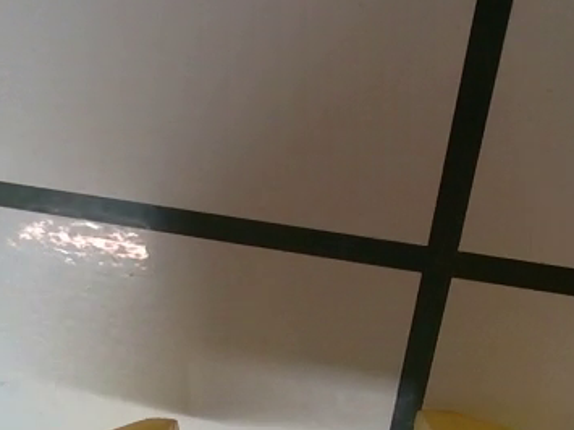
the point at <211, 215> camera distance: 87 mm
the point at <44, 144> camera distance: 87 mm
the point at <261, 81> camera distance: 79 mm
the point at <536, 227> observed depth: 81 mm
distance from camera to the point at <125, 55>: 80 mm
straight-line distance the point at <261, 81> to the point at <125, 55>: 18 mm
